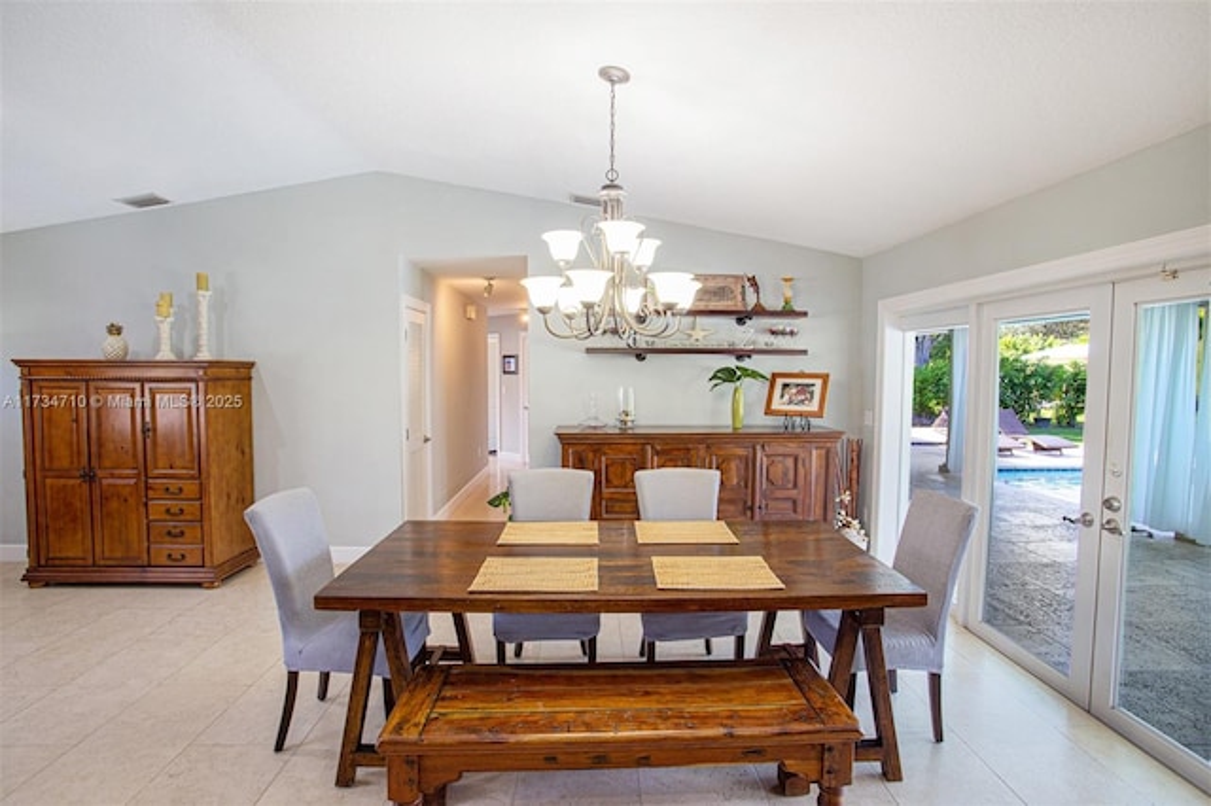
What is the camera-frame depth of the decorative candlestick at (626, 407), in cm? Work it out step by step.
Opposite edges: (626, 386), (626, 427)
Real span parallel to the image plane ≈ 29.8 cm
Apparent span = 427 − 386 = 41 px
Focal length ≈ 610 px
Distance = focal length × real span / apparent span = 610 × 29.8 / 41 = 443.4 cm
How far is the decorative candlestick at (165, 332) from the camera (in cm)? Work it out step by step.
Opposite edges: (163, 313), (166, 360)
Real span parallel to the image plane ≈ 32.5 cm
Apparent span = √((166 − 163)² + (360 − 313)²) = 47 px
Distance = focal length × real span / apparent span = 610 × 32.5 / 47 = 421.8 cm
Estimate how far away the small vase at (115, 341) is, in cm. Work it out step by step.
Opposite edges: (115, 322), (115, 360)
Real span parallel to the image plane ≈ 26.6 cm
Apparent span = 360 − 322 = 38 px
Distance = focal length × real span / apparent span = 610 × 26.6 / 38 = 427.0 cm
